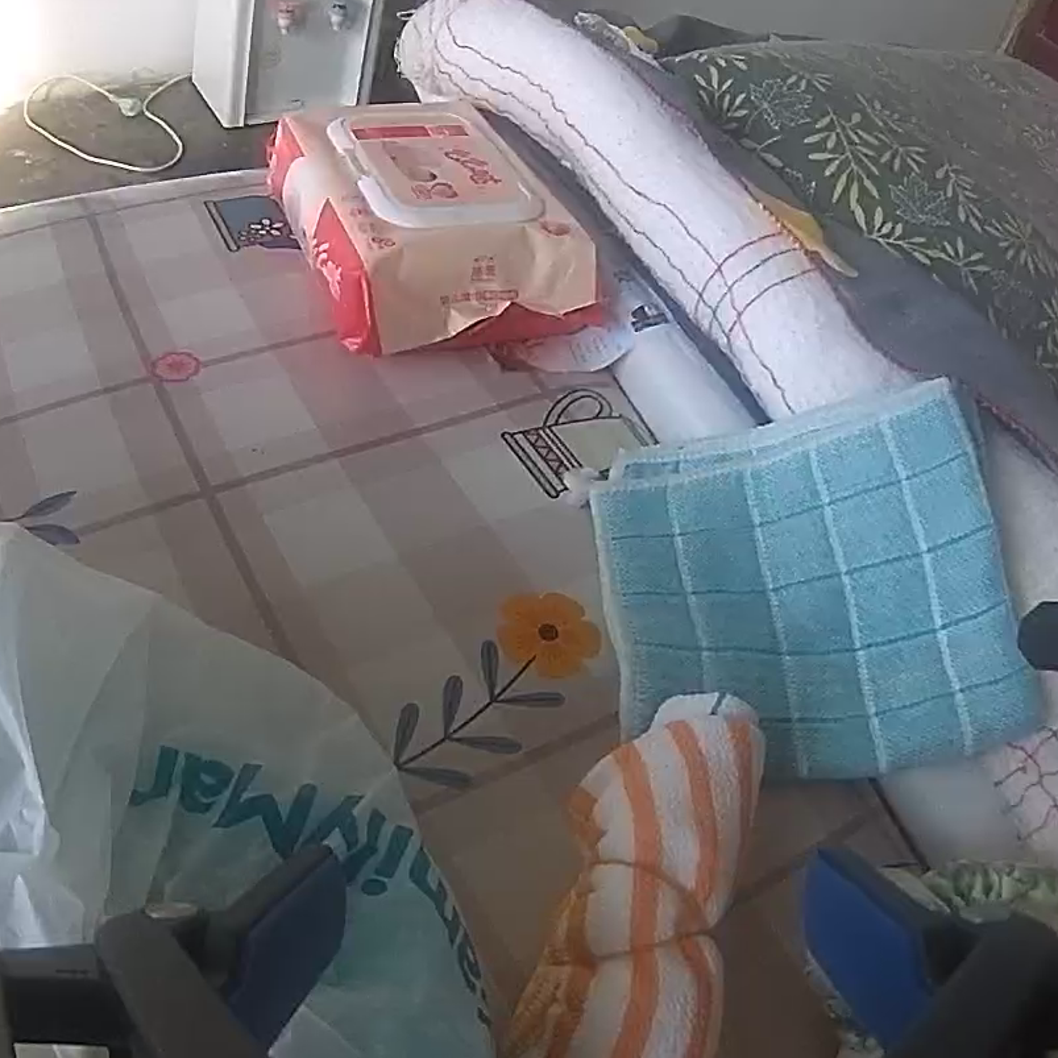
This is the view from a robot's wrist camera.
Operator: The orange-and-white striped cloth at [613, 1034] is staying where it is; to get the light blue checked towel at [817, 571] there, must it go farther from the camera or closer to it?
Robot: closer
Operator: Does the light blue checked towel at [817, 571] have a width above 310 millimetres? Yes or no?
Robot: no
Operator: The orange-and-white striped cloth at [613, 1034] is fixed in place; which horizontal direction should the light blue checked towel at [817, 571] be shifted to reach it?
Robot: left
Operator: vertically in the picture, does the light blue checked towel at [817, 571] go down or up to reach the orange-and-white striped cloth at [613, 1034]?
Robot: down
